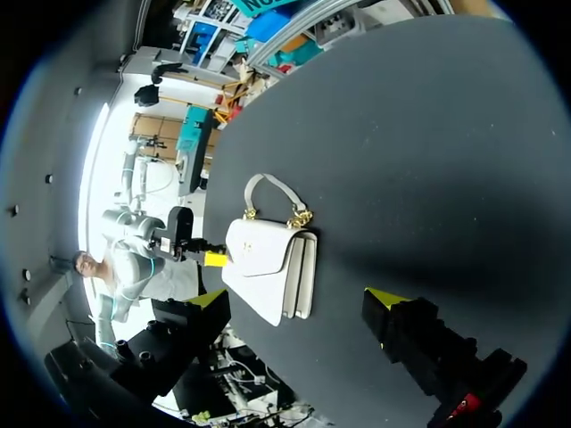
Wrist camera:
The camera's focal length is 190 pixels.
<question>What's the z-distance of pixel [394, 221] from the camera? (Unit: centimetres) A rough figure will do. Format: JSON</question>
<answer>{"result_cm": 18}</answer>
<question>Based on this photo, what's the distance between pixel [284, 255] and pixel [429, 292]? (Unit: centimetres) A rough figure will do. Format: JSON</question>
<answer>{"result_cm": 17}</answer>
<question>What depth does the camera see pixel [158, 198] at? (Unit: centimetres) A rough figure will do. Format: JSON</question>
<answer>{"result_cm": 198}</answer>
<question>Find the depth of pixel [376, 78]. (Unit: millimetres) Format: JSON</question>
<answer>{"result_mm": 189}</answer>
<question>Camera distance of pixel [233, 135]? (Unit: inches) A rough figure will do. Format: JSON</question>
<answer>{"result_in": 23}</answer>
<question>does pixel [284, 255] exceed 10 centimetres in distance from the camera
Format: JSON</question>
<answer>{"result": true}</answer>
